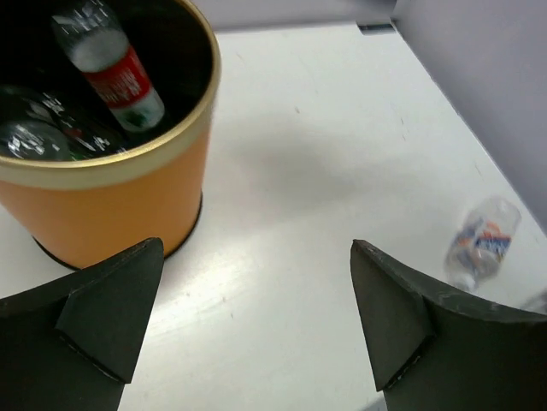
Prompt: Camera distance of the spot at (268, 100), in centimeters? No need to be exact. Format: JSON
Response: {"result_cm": 63}

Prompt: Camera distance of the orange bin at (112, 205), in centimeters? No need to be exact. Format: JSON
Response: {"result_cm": 26}

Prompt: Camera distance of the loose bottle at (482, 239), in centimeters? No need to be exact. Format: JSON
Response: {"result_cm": 53}

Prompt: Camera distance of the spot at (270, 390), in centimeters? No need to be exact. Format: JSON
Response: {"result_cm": 42}

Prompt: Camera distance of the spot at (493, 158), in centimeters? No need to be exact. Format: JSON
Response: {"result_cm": 76}

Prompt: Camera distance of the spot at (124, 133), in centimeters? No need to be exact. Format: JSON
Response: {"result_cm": 40}

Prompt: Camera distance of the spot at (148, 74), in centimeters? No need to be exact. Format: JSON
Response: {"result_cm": 38}

